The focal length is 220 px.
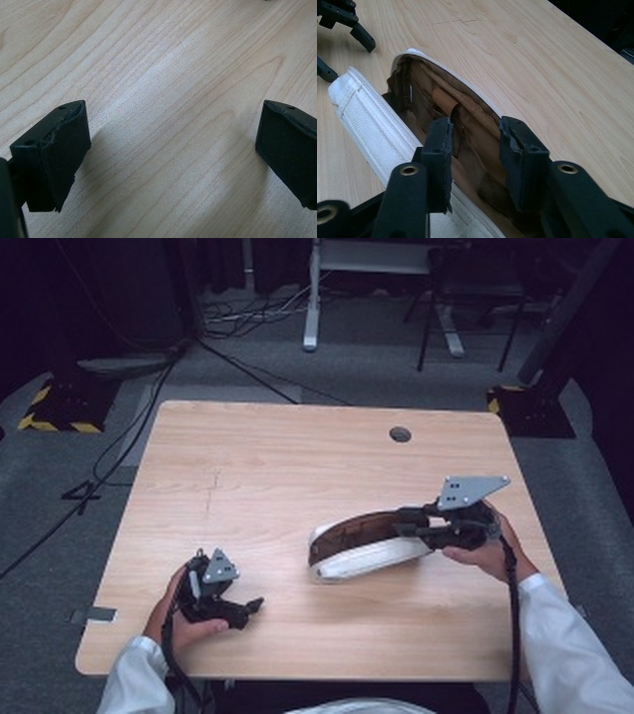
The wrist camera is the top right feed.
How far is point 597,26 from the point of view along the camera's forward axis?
1.564 metres

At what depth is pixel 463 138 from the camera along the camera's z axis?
189 mm

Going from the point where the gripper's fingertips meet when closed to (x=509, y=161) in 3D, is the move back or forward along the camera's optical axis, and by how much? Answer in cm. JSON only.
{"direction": "back", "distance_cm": 2.3}

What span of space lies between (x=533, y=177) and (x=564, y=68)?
34.5 centimetres

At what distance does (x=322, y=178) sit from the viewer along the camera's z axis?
203 millimetres

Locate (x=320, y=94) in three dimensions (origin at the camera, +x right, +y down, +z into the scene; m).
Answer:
(-0.204, -0.032, 0.266)

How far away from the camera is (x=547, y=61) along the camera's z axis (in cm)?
38.5

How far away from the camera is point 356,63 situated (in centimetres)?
31.3

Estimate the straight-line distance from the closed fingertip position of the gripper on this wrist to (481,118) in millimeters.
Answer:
48

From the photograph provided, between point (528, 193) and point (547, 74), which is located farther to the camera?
point (547, 74)

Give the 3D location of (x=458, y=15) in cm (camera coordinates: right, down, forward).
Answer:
(-3.6, -21.3, 43.9)

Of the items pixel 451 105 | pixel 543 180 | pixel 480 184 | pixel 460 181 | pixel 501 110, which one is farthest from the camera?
pixel 501 110

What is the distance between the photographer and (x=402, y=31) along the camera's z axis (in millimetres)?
379

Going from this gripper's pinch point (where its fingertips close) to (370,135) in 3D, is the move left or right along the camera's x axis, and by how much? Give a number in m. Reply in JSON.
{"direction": "left", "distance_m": 0.067}

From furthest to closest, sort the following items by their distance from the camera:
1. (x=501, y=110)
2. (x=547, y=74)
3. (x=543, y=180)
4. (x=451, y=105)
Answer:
(x=547, y=74)
(x=501, y=110)
(x=451, y=105)
(x=543, y=180)

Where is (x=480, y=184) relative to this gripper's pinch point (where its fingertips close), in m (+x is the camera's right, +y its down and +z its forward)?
(0.004, 0.053, 0.086)

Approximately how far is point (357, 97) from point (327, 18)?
0.794 ft

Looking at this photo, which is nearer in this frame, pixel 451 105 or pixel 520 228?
pixel 451 105

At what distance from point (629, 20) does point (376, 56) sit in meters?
1.748

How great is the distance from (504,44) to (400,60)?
0.248 meters

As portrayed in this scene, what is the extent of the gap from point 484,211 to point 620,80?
1.088ft

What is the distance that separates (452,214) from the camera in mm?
105

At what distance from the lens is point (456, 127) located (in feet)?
0.625

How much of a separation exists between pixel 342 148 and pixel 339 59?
16.4 cm

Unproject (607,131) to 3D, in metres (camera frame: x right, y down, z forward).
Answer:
(0.179, 0.017, 0.306)

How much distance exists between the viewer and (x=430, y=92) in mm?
194
